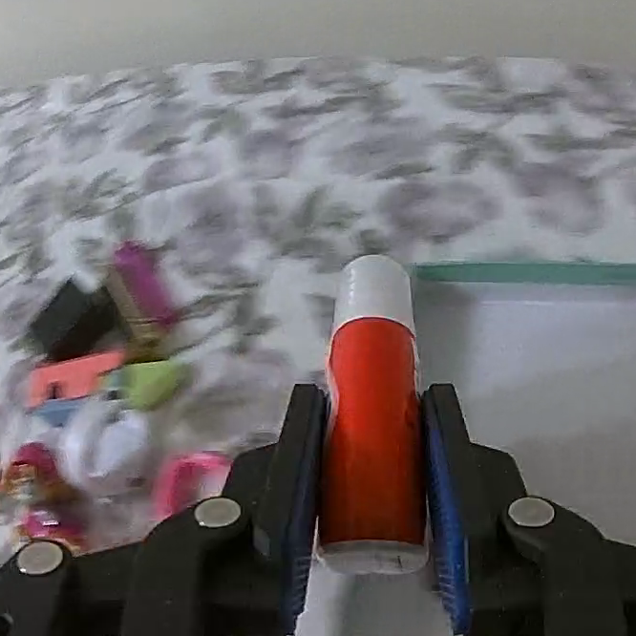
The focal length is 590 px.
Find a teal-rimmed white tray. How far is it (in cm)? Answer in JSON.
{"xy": [604, 277], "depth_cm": 28.4}
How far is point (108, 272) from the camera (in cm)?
37.1
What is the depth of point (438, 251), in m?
0.344
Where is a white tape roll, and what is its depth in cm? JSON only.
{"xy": [108, 444], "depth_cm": 28.0}
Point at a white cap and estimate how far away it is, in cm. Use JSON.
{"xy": [374, 294], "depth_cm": 13.9}
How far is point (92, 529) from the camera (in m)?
0.278
